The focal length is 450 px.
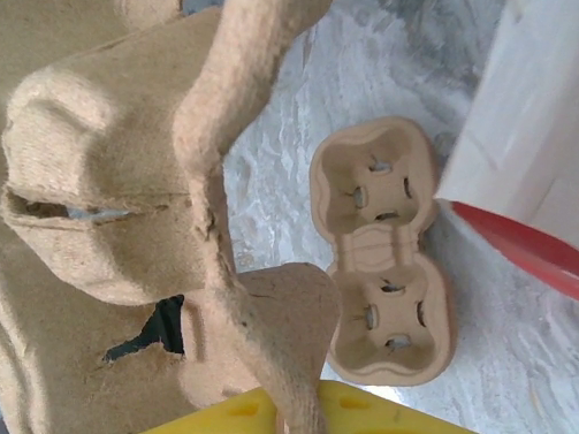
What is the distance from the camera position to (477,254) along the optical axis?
1.195 ft

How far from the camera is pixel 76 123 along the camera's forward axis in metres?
0.071

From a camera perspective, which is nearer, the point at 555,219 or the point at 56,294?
the point at 56,294

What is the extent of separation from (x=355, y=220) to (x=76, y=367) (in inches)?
12.37

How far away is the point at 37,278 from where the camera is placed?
11.2 cm

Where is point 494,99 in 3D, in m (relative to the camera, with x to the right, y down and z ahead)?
(0.065, -0.037, 0.141)

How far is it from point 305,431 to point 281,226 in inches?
15.88

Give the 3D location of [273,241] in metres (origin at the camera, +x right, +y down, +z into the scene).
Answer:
(-0.017, 0.026, 0.470)

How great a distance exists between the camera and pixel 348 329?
1.232ft

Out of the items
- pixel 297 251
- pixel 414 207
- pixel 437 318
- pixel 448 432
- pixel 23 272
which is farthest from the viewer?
pixel 297 251

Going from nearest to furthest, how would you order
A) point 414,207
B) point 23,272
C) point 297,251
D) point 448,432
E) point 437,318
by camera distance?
point 448,432
point 23,272
point 437,318
point 414,207
point 297,251

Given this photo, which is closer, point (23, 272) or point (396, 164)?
point (23, 272)

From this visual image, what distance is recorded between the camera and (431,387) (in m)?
0.365

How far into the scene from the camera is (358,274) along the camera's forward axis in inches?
14.88

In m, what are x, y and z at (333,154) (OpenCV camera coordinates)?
(0.039, -0.055, 0.402)

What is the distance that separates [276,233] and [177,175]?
0.395 m

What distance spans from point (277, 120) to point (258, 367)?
443 mm

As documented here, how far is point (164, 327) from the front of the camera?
379 millimetres

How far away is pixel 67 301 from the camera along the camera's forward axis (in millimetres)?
118

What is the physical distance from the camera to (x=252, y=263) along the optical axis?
47.9 cm

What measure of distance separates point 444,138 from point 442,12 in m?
0.121

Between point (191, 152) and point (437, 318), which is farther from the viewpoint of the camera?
point (437, 318)

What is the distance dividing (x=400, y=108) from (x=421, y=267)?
16.2cm
